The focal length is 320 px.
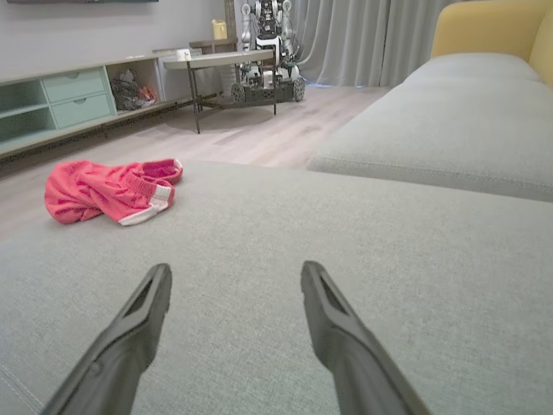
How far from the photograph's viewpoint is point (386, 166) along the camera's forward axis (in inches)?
26.72

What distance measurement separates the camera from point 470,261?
308 millimetres

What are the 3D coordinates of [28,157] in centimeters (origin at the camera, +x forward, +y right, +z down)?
(211.0, -176.0, -36.3)

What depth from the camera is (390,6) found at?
11.345 feet

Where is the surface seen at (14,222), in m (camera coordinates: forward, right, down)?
(1.274, -1.141, 0.066)

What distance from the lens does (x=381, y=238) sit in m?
0.34

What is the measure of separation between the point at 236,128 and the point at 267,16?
1.18m

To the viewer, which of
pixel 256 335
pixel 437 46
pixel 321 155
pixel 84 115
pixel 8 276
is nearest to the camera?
pixel 256 335

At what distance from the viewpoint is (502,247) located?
32.8 centimetres

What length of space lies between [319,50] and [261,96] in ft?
4.49

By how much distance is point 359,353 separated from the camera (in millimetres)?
77

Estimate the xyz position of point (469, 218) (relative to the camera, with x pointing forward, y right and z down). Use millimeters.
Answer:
(380, 205, 12)

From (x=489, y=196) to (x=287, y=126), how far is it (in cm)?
203.4

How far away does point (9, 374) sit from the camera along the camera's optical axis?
239mm

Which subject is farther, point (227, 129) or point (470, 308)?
point (227, 129)

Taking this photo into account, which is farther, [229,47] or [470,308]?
[229,47]

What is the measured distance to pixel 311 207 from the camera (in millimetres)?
412

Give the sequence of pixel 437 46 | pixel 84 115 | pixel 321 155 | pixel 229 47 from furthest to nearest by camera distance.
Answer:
pixel 229 47 > pixel 437 46 > pixel 84 115 > pixel 321 155

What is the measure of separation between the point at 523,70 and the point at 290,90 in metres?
1.88

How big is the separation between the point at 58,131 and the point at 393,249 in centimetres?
228.6

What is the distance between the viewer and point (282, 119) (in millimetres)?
2611

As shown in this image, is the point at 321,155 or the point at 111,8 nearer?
the point at 321,155

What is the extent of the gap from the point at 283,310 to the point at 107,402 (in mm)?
212
